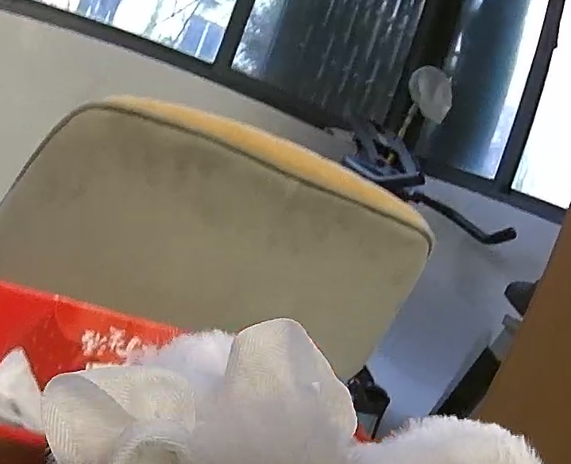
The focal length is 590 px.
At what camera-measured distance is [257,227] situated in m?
0.533

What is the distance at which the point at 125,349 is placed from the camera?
1.603 ft

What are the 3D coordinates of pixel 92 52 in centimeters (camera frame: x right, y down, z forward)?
(-51.9, -52.9, 158.6)

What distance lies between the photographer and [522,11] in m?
1.982

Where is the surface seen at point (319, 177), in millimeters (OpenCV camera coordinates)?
(31, -49, 530)

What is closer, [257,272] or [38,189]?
[38,189]

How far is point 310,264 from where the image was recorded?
1.873ft

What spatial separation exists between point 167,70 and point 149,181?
1.311 meters

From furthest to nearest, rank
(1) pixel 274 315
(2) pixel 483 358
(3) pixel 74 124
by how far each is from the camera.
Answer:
(2) pixel 483 358, (1) pixel 274 315, (3) pixel 74 124

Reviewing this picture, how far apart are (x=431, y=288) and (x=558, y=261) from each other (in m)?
0.874

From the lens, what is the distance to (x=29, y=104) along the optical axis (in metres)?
1.524

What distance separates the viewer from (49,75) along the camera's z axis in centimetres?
153.7

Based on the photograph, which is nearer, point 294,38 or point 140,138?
point 140,138

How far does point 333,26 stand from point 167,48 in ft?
2.122

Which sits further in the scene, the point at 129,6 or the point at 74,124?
the point at 129,6

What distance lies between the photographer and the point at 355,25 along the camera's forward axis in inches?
84.13

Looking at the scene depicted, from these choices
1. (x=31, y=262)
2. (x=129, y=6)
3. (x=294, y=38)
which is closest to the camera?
(x=31, y=262)

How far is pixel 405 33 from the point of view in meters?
2.241

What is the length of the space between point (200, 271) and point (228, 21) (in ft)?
5.028

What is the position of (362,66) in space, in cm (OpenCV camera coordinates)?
(31.0, -62.5, 218.7)

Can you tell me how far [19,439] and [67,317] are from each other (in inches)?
8.81

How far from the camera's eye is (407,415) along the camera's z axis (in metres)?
1.335

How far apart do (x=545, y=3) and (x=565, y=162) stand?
25.41 inches
